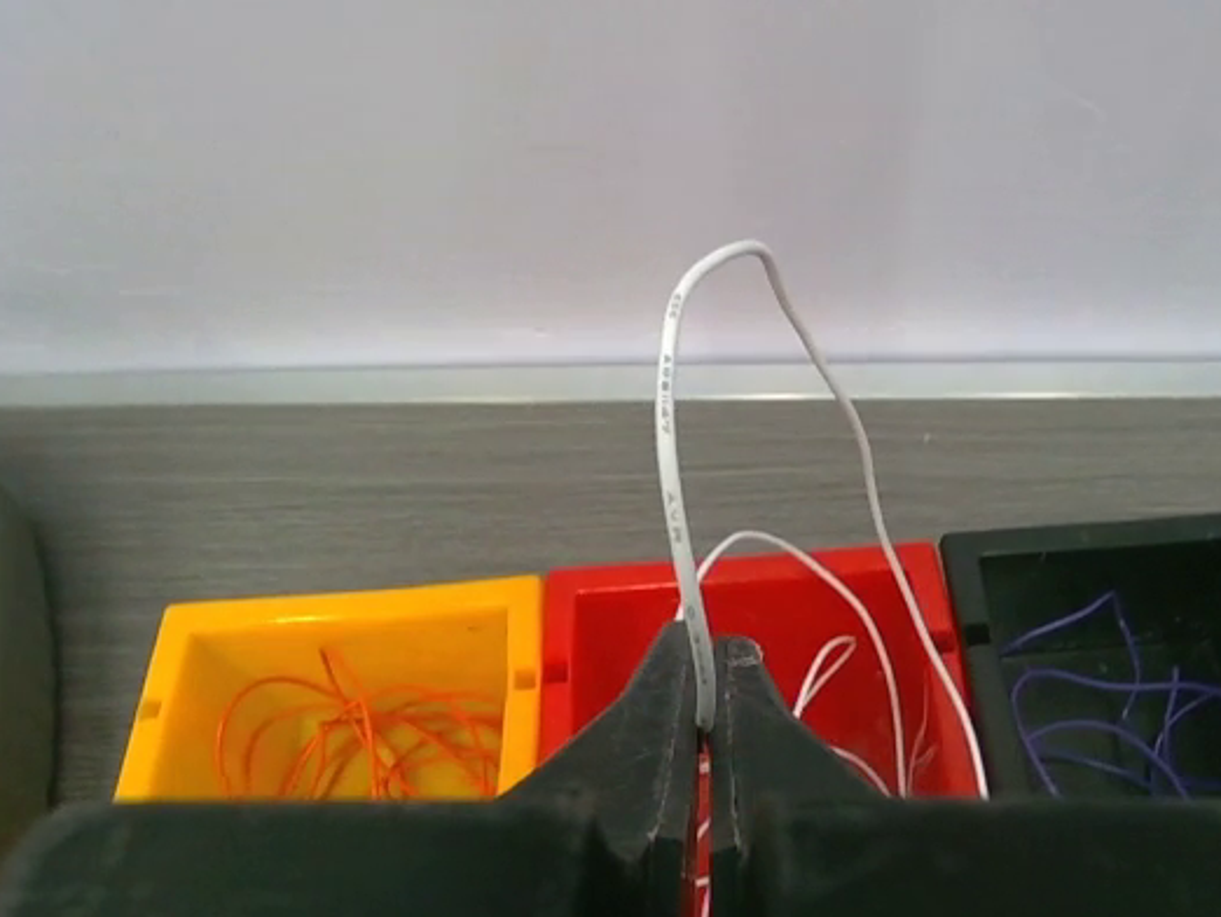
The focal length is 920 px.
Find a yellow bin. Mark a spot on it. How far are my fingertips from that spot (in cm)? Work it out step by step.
Where the fingertips would meet: pixel (704, 661), depth ≈ 14.9 cm
Yellow bin: pixel (232, 709), depth ≈ 29.1 cm
Forward = object depth - fingertip depth = 29.1 - 14.9 = 14.2 cm
Right of the fingertips ≈ -15.4 cm
Down from the fingertips ≈ 3.3 cm
Straight-line distance = sqrt(forward^2 + right^2 + down^2) = sqrt(14.2^2 + (-15.4)^2 + 3.3^2) = 21.2 cm
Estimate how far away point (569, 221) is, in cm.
38.0
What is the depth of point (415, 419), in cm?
42.0
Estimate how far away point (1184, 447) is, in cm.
38.4
